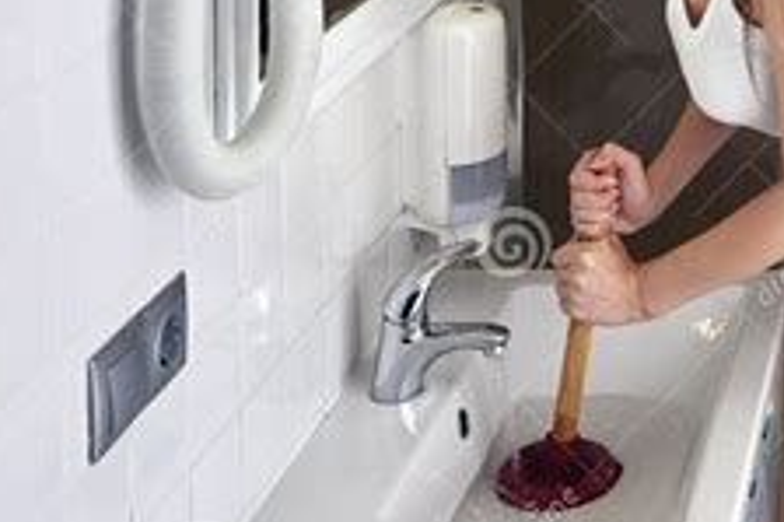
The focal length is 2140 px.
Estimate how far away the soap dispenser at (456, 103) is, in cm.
174.3
